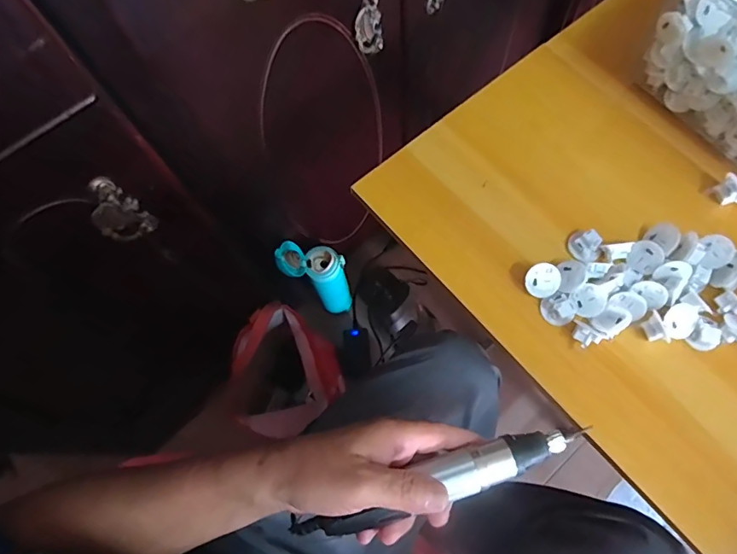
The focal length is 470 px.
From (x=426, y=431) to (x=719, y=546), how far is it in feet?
0.879

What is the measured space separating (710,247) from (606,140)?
0.508ft

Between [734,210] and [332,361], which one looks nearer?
[734,210]

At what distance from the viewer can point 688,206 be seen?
48.9cm

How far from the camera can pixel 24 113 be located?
0.346 meters

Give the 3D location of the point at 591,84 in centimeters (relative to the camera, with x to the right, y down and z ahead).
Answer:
(24.4, -20.8, 51.8)

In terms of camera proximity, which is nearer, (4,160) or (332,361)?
(4,160)

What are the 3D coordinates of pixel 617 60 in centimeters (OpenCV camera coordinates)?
(27.5, -23.7, 52.3)

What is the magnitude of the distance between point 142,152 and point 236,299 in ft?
1.615

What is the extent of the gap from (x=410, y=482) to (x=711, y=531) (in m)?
0.277

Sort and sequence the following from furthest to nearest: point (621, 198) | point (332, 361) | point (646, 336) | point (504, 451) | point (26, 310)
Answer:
point (332, 361)
point (26, 310)
point (621, 198)
point (646, 336)
point (504, 451)

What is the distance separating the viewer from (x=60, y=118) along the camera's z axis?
36.0cm

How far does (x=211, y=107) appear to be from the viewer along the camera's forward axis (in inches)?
20.70

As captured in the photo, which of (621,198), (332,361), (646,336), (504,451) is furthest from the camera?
(332,361)

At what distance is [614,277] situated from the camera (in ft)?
1.454

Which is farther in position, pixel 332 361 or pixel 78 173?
pixel 332 361

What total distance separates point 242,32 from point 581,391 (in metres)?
0.456

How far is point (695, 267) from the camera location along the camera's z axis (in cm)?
43.8

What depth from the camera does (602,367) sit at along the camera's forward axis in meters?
0.431

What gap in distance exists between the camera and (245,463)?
0.318 m

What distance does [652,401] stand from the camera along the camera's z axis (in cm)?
41.4

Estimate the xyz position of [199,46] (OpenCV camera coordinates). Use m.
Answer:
(-0.156, -0.212, 0.459)

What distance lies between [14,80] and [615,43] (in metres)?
0.567
